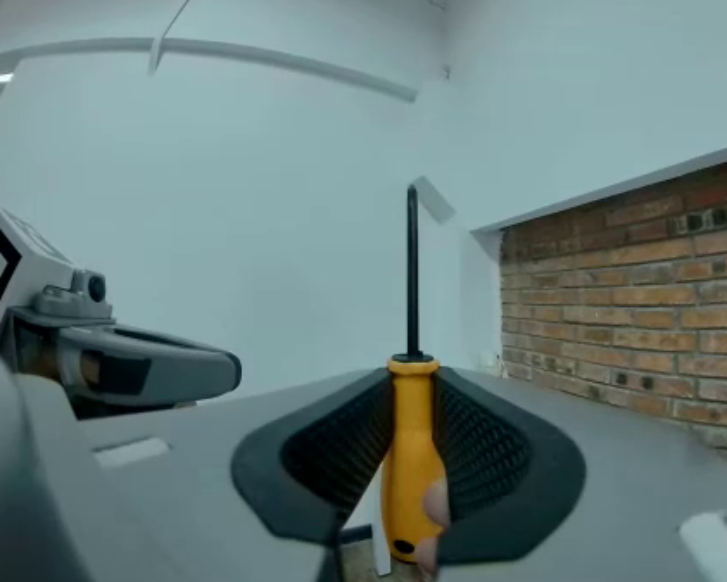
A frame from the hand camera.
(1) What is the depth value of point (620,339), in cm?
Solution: 53.1cm
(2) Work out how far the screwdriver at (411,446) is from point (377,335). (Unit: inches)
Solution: 38.0in
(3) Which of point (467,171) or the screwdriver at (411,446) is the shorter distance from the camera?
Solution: the screwdriver at (411,446)
